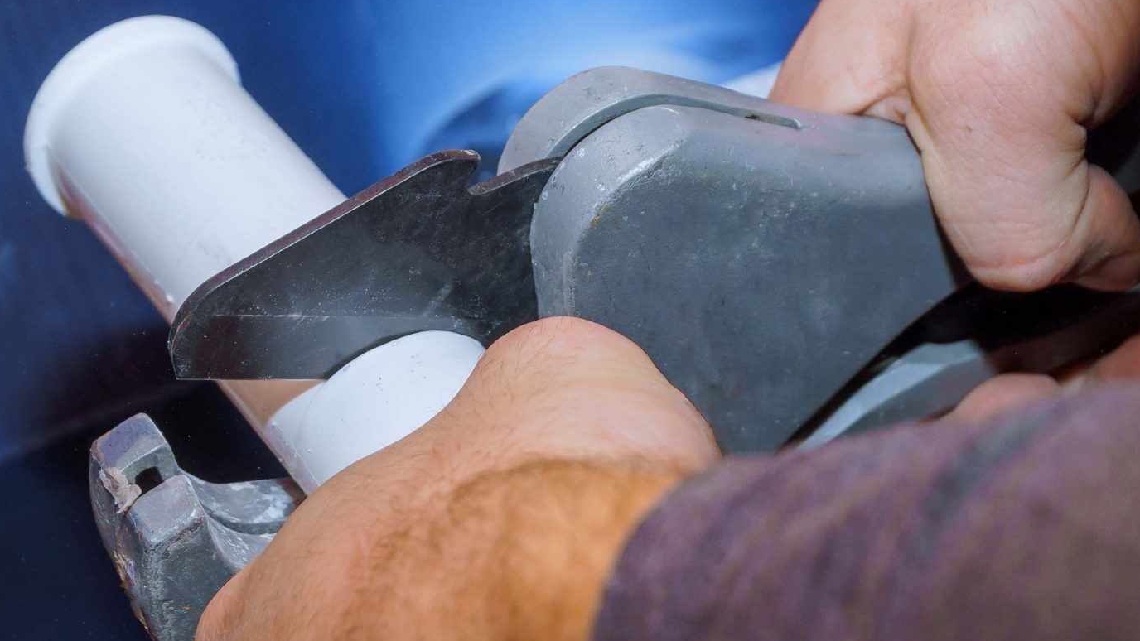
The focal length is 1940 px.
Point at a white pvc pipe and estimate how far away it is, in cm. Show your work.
Location: (214, 212)
Edge pixels: (79, 46), (393, 440)
Size in the image = √((393 - 79)² + (440 - 46)²) = 504 px
Actual size ≈ 10.5 cm
Distance = focal length · actual size / size in the image = 1940 · 10.5 / 504 = 40.4 cm
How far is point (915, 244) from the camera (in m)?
0.42
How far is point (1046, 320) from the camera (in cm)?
47.0
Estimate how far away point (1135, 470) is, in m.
0.23
